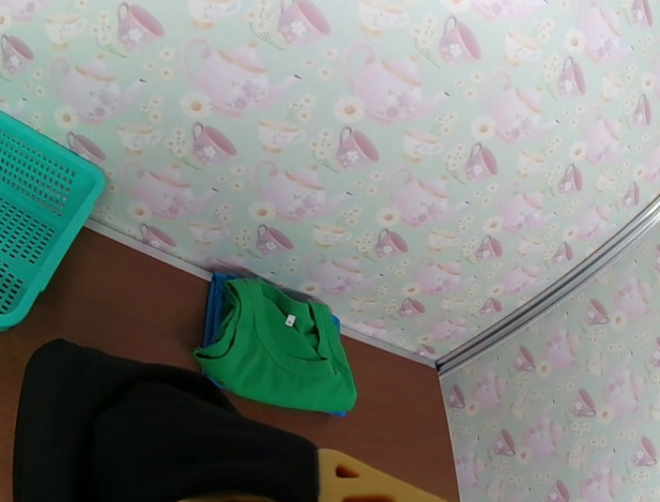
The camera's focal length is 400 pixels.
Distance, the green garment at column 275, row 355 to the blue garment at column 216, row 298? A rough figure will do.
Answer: They're about 0.13 m apart.
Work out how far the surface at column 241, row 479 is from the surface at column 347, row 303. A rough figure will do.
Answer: approx 0.67 m
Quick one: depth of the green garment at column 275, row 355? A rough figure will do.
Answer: 0.52 m, roughly.
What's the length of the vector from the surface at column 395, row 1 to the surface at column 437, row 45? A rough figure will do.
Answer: Estimated: 0.08 m.
